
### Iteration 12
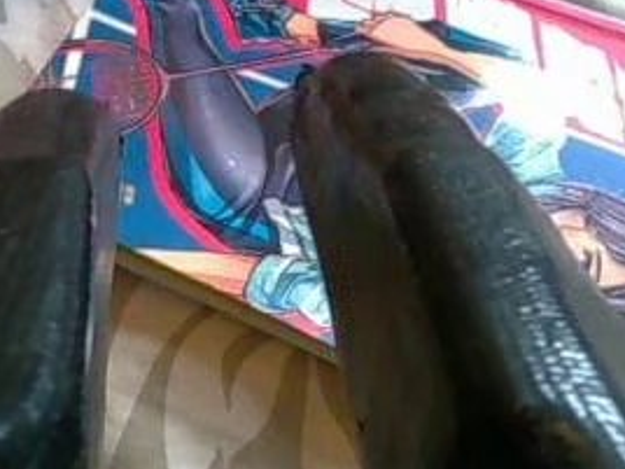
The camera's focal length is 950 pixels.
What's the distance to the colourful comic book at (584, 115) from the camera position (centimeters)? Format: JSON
{"value_cm": 30.7}
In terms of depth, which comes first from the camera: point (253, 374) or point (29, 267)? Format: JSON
{"value": "point (29, 267)"}
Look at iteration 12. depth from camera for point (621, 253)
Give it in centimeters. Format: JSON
{"value_cm": 27.8}
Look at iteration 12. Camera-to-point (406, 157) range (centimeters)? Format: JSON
{"value_cm": 7.4}

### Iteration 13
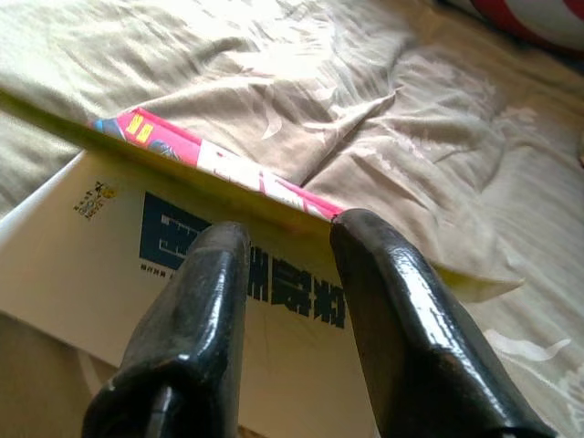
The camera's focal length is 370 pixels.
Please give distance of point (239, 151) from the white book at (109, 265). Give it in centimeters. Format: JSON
{"value_cm": 12.4}

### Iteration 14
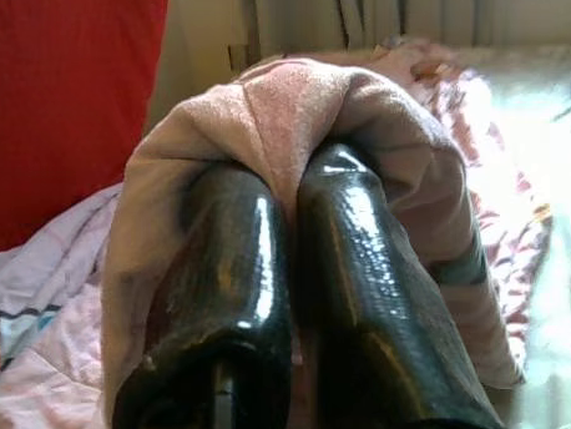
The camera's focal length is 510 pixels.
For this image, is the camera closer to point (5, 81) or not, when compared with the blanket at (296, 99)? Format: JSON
{"value": false}
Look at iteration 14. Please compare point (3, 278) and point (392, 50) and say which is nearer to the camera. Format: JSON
{"value": "point (3, 278)"}
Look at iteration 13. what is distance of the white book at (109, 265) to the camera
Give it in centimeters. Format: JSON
{"value_cm": 18.9}
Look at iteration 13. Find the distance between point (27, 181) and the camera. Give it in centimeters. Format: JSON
{"value_cm": 21.2}
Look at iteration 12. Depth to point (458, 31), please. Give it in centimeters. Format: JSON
{"value_cm": 31.7}
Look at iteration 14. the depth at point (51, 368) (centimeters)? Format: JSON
{"value_cm": 50.7}
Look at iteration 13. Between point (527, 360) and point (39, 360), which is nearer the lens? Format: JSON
{"value": "point (39, 360)"}
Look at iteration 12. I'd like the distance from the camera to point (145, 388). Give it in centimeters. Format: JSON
{"value_cm": 24.7}
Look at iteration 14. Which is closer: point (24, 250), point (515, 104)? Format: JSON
{"value": "point (24, 250)"}
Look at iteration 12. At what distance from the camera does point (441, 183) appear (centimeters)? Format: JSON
{"value_cm": 7.1}
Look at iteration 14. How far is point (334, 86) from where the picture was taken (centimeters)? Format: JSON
{"value_cm": 9.0}
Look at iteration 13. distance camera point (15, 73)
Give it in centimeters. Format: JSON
{"value_cm": 24.6}
